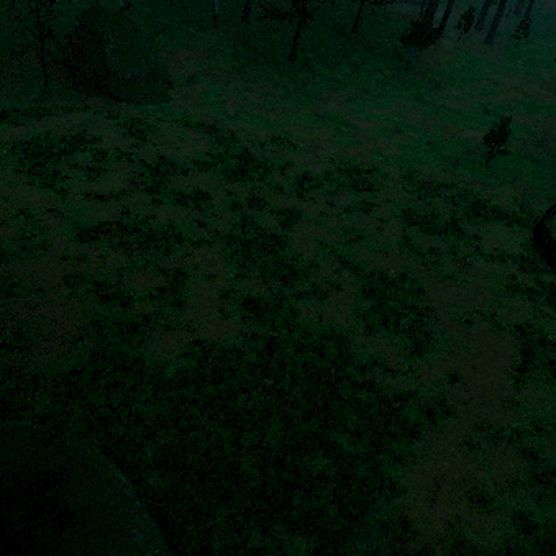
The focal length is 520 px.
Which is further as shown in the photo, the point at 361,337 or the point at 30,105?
the point at 30,105

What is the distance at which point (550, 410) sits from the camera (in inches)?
783

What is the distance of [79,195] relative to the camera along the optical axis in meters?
27.0

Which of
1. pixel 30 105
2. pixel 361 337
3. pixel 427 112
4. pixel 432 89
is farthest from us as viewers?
pixel 432 89

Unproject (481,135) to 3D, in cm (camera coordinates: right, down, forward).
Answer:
(1687, -1183, 4517)

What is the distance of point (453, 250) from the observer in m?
29.5

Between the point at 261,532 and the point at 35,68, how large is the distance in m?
37.7

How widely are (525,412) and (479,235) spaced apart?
1365 cm

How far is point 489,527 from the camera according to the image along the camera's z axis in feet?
53.9

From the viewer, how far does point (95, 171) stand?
2923cm

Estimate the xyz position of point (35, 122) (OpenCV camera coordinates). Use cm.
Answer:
(-1528, -971, 3273)

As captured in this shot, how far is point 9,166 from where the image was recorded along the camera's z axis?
28.0 meters

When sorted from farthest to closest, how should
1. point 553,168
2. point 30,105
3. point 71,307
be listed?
point 553,168, point 30,105, point 71,307

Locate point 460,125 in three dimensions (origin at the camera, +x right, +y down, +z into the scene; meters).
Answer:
(15.44, -12.95, 46.16)

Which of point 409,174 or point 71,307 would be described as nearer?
point 71,307

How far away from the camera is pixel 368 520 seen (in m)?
16.1

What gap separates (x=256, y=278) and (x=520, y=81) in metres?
49.0

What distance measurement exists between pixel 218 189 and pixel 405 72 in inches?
1259

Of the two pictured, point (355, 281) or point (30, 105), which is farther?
point (30, 105)

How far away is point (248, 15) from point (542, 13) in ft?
153

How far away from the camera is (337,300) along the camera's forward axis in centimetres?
2451

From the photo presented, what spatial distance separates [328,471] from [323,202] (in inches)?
730

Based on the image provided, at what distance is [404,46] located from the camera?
52186 millimetres
